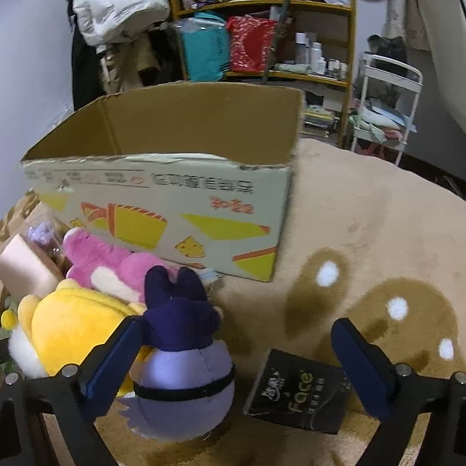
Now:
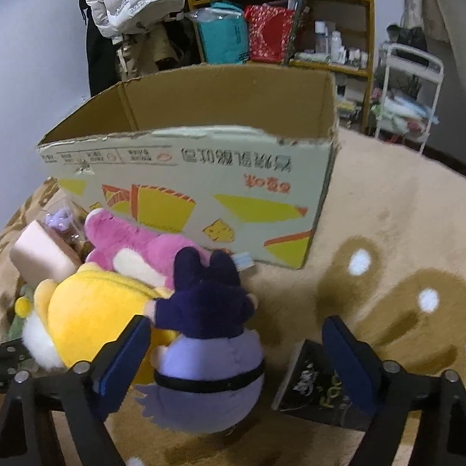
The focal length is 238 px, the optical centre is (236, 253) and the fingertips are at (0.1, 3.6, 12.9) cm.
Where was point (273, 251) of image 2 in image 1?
[241, 266]
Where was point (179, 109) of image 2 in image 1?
[156, 125]
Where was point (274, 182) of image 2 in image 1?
[237, 203]
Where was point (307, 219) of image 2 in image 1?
[271, 236]
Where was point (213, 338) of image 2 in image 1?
[185, 350]
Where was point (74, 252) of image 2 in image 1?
[55, 265]
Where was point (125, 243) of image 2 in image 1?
[100, 262]
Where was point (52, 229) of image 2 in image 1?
[34, 243]
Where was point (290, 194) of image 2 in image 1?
[253, 215]
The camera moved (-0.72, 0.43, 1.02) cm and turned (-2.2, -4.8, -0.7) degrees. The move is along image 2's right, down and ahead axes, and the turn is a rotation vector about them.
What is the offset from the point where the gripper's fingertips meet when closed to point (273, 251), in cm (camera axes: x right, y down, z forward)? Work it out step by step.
Same point in image 1: (241, 266)
Lens distortion: small
Without the rotation = (241, 266) rotated by (2.2, 4.8, 0.7) degrees = (261, 257)
Shift in x = 261 − 273 = -12 px
Pixels from centre = 261 − 236 = 25 px
Depth = (focal length × move right − pixels from centre × move ahead) / shift = (238 × (-0.72) − 25 × 1.02) / (-12) = (-171.36 − 25.5) / (-12) = -196.86 / (-12) = 16.4 cm
Right of the camera = (x − centre x) × depth / focal length = (273 − 236) × 16.4 / 238 = 2.5 cm
Down from the camera = (y − centre y) × depth / focal length = (251 − 253) × 16.4 / 238 = -0.1 cm
From the fingertips = (right, down, depth) − fingertips = (2.5, -0.1, 16.4) − (0.1, 3.6, 12.9) = (2.4, -3.7, 3.5) cm
Between the fingers? no
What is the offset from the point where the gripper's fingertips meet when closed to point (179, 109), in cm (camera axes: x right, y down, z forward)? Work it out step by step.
Same point in image 1: (156, 125)
Lens distortion: too large to triangulate
Depth by eye ≈ 23.1 cm
Right of the camera ≈ -6.6 cm
Down from the camera ≈ -16.5 cm
From the fingertips = (right, down, depth) − fingertips = (-6.6, -16.5, 23.1) − (0.1, 3.6, 12.9) = (-6.7, -20.1, 10.2) cm
Between the fingers? no
